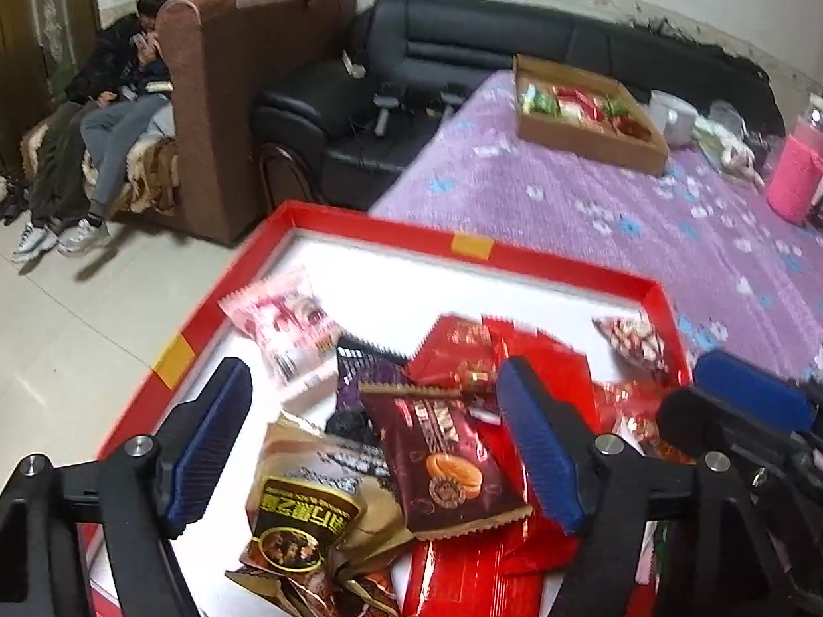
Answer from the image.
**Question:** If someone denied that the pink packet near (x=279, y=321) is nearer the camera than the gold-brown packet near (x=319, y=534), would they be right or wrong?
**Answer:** right

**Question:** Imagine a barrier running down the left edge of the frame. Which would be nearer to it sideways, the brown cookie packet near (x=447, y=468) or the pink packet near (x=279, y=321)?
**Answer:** the pink packet

